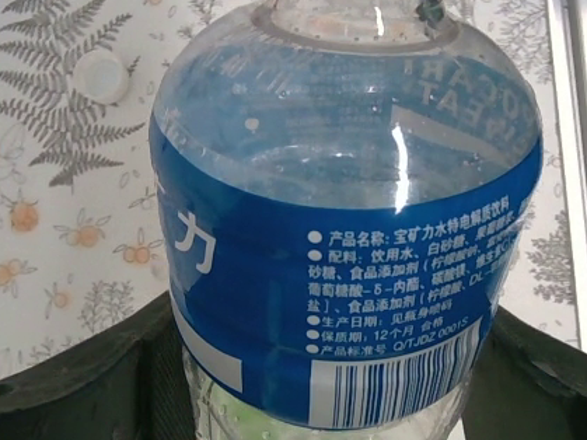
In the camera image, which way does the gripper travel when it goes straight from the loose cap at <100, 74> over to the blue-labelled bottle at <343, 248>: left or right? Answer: right
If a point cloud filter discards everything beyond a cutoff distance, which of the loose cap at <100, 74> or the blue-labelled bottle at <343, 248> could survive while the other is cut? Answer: the blue-labelled bottle
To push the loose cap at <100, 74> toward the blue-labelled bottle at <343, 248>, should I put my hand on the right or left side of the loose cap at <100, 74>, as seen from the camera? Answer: left
